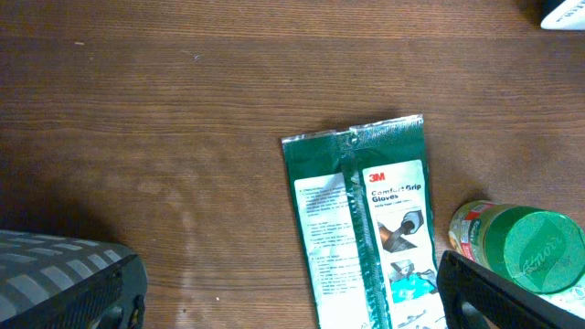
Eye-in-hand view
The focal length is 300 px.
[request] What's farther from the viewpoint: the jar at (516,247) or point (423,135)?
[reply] Point (423,135), it's more distant.
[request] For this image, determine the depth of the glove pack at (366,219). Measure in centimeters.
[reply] It's roughly 29.5 centimeters from the lens.
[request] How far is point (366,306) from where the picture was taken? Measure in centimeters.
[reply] 29.0 centimeters.
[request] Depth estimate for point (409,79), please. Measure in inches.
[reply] Estimated at 12.5 inches.
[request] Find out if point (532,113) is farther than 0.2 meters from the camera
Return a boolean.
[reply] True
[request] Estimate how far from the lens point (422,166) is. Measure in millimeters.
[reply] About 298 millimeters.
